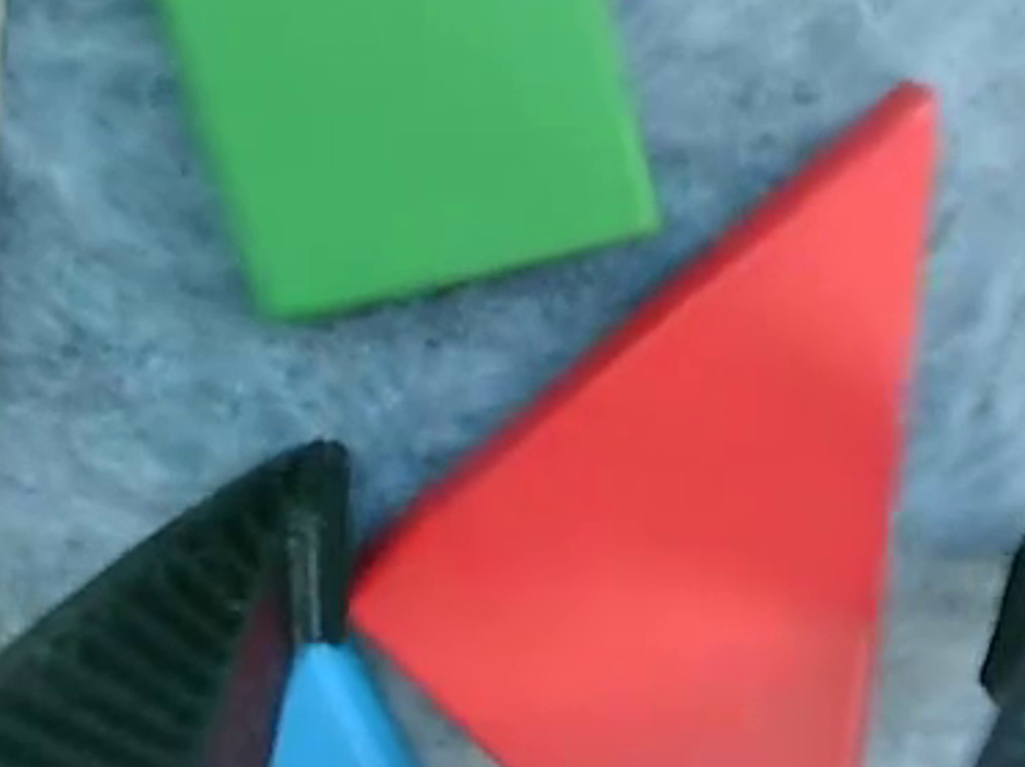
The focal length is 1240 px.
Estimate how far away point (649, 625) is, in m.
0.111
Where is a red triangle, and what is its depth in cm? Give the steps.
Location: (633, 592)
Edge pixels: (469, 459), (890, 508)
Span in pixels = √((890 - 469)² + (508 - 459)²) = 424 px
Physical span ≈ 3.6 cm
Depth = focal length · physical span / span in pixels = 1240 · 3.6 / 424 = 10.5 cm
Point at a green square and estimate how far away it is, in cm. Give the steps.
Location: (388, 26)
Edge pixels: (199, 127), (606, 11)
Span in pixels = √((606 - 199)² + (127 - 11)²) = 423 px
Physical span ≈ 3.4 cm
Depth = focal length · physical span / span in pixels = 1240 · 3.4 / 423 = 10.0 cm
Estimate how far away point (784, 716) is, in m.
0.112
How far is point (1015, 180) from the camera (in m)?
0.108
